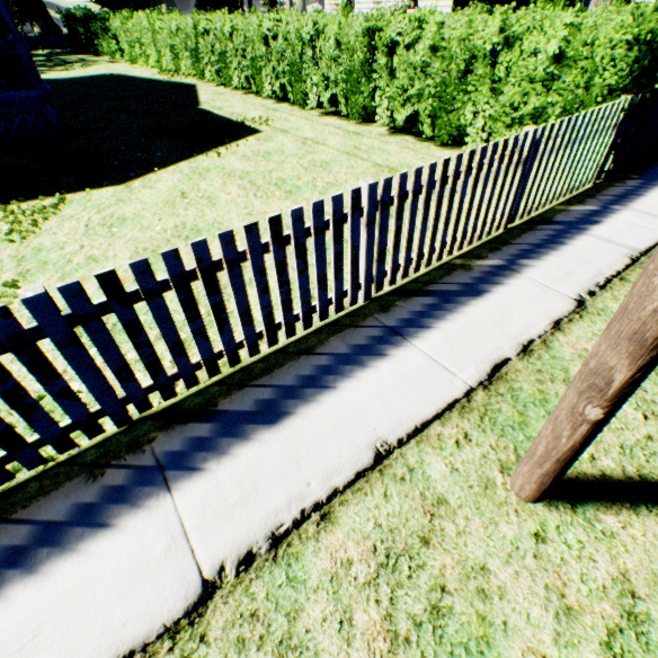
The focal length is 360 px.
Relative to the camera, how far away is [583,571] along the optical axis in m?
1.96

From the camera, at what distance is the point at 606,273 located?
4.02 metres

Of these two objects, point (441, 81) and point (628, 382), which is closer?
point (628, 382)

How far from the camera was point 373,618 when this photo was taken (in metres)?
1.84

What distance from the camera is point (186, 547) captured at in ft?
6.96

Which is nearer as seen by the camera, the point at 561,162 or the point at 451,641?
the point at 451,641

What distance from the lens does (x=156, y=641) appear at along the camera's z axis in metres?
1.81

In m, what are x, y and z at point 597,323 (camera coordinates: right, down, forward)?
(2.54, -0.05, 3.41)

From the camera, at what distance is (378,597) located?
191 centimetres

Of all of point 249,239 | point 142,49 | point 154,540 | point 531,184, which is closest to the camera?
point 154,540

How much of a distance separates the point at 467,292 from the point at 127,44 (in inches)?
1105

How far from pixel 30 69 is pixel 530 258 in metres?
12.0

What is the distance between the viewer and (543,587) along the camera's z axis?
6.28 ft

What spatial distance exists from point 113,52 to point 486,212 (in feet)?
98.4

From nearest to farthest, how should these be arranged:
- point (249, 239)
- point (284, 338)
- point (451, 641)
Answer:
point (451, 641) → point (249, 239) → point (284, 338)

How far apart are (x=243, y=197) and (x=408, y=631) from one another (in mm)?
6095

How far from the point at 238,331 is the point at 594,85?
6288 millimetres

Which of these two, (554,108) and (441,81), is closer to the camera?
(554,108)

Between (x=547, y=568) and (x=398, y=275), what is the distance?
305cm

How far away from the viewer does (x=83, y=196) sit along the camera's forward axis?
6498 mm

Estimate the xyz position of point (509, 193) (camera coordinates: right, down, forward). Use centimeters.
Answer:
(228, -171, 452)

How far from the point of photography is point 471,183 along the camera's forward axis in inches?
155

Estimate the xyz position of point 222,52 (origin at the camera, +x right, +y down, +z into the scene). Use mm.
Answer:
(-3951, -10271, 13329)
